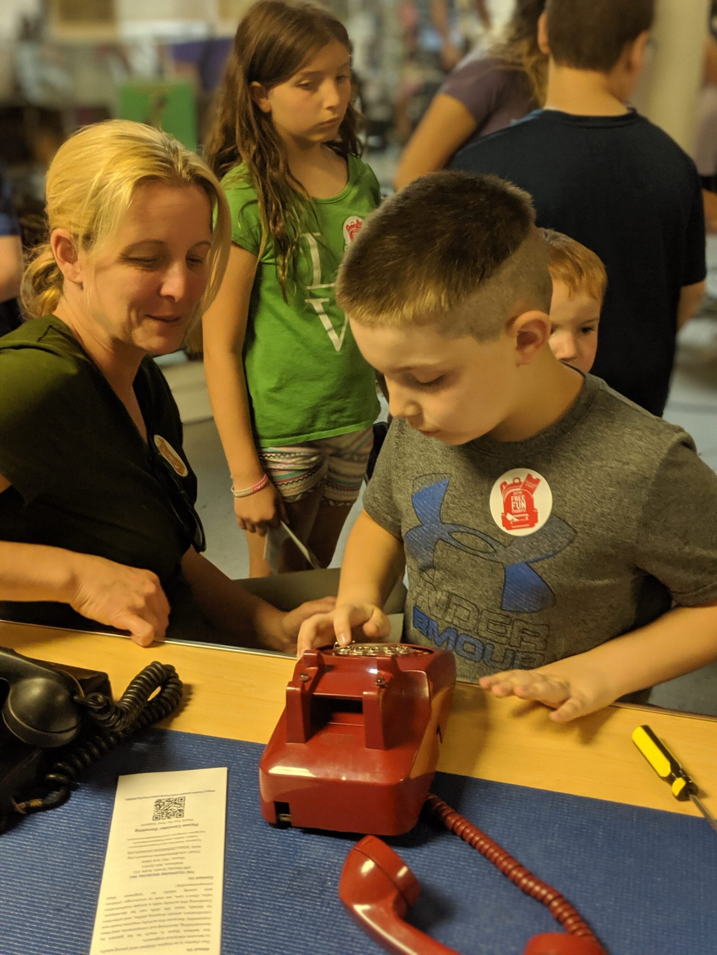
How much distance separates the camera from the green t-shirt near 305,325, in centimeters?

157.1 centimeters

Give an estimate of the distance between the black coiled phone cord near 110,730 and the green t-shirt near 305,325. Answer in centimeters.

64.5 centimeters

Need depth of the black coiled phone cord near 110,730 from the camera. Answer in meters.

1.133 meters

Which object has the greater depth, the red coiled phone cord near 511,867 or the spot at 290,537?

the spot at 290,537

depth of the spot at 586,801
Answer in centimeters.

105.4 centimeters

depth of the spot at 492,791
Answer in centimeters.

106.9 centimeters

